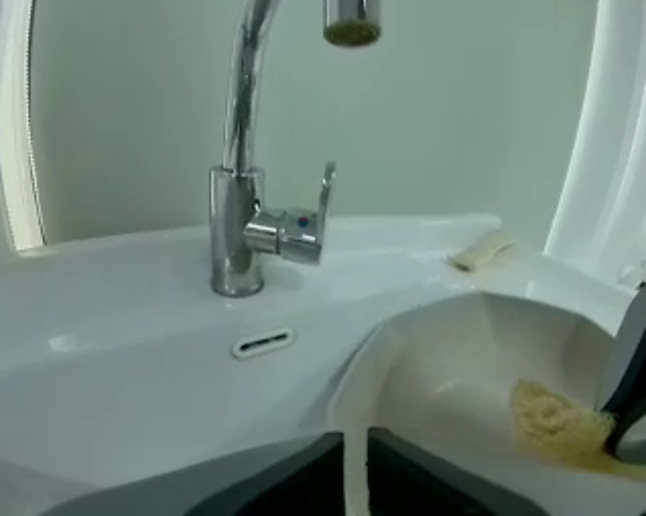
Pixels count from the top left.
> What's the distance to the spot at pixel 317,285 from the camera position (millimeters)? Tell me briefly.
The depth of the spot at pixel 317,285 is 306 mm.
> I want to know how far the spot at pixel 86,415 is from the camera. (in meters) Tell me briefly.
The depth of the spot at pixel 86,415 is 0.177 m.
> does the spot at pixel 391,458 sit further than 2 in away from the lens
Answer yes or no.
Yes.
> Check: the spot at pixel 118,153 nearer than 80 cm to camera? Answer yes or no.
Yes.
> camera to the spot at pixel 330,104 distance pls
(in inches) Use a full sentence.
The spot at pixel 330,104 lies at roughly 18.2 in from the camera.
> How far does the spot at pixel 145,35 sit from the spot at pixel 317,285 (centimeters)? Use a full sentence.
The vector from the spot at pixel 317,285 to the spot at pixel 145,35 has a length of 36.7 cm.
